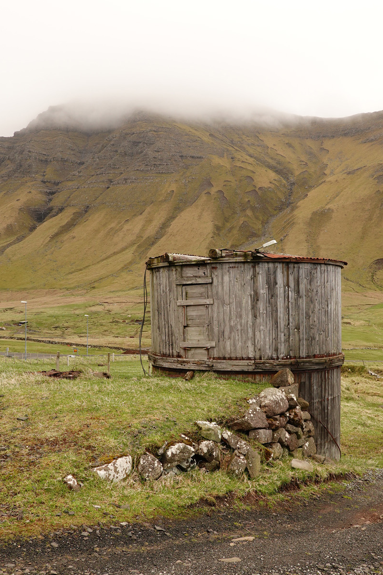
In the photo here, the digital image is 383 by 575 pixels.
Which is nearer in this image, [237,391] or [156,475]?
[156,475]

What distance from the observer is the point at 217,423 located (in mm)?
12016

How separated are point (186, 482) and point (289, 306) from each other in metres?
6.71

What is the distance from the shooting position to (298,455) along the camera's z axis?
1278 centimetres

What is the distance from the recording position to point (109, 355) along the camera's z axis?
21.2 meters

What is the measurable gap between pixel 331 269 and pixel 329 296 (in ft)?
3.51

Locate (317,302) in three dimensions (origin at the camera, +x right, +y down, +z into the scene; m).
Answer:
(4.35, 0.55, 15.21)

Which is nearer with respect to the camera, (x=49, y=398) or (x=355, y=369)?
(x=49, y=398)

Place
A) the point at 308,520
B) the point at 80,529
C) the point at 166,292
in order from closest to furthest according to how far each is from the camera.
the point at 80,529, the point at 308,520, the point at 166,292

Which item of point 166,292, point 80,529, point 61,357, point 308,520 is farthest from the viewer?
point 61,357

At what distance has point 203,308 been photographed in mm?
15352

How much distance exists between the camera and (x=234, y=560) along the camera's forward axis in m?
7.64

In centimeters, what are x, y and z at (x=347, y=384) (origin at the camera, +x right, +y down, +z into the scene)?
(1412, 882, 3931)

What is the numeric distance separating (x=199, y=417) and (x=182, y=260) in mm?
5852

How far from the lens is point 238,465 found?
1101cm

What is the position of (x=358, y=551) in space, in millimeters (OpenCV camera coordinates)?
(3281, 5190, 8351)

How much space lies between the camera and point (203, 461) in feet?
36.3

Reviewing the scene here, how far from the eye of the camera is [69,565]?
7057 millimetres

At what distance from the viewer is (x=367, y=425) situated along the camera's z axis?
2260 cm

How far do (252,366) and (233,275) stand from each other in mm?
3059

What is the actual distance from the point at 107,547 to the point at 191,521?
197cm

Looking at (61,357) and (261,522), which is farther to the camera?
(61,357)

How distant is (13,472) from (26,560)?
2795 mm
